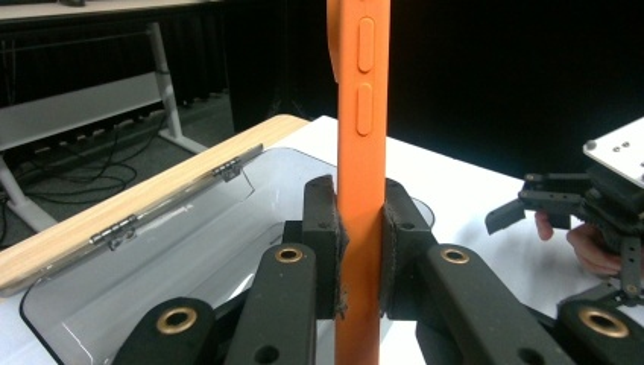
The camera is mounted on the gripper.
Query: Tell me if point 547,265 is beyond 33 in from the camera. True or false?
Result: false
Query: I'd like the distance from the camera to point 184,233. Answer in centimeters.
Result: Point 184,233 has a depth from the camera of 28.4 cm.
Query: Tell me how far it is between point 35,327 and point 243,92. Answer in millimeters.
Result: The distance from point 35,327 to point 243,92 is 1495 mm.
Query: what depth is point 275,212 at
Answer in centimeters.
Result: The camera is separated from point 275,212 by 37.8 cm.
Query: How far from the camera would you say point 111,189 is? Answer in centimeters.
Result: Along the camera's viewing axis, point 111,189 is 139.8 cm out.
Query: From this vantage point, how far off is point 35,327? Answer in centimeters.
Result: Looking through the camera, point 35,327 is about 16.7 cm away.
